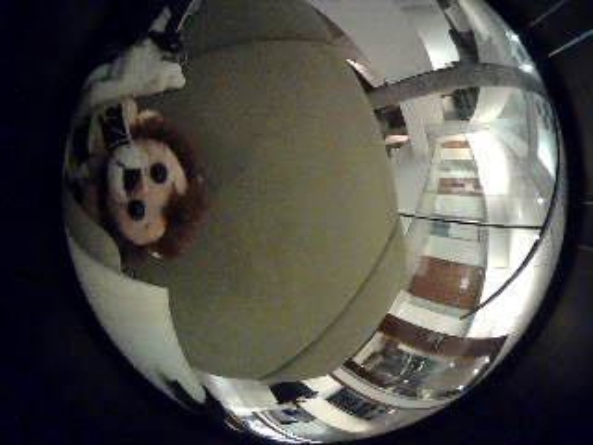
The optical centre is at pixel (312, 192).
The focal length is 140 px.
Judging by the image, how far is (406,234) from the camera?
1.97 meters

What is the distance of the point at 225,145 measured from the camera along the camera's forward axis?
13.1 cm

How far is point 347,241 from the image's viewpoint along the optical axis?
26.4 cm

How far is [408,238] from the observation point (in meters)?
1.99

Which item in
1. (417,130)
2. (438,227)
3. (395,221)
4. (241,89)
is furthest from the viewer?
(417,130)

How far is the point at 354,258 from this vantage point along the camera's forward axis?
28.5cm

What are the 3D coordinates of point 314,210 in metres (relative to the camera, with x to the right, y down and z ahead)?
(0.000, 0.033, 0.208)

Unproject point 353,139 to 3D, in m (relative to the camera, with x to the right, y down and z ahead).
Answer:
(0.077, -0.097, 0.266)

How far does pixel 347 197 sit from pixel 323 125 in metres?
0.14

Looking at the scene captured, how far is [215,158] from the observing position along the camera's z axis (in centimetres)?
12.6

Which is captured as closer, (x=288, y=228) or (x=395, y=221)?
(x=288, y=228)

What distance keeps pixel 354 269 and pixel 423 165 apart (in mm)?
4619

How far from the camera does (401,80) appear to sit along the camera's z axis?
9.652 feet

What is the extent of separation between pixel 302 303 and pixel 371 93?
5134mm

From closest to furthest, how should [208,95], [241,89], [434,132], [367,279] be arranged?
[208,95] < [241,89] < [367,279] < [434,132]

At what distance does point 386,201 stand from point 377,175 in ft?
0.31

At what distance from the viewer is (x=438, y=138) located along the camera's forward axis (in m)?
4.20

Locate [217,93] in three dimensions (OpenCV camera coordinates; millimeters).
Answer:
(-110, -108, 118)

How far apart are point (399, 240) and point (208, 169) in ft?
1.99

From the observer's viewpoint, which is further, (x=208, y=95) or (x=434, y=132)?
(x=434, y=132)

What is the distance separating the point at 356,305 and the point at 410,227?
7.691ft

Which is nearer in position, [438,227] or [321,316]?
[321,316]

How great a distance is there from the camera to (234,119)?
0.440 ft
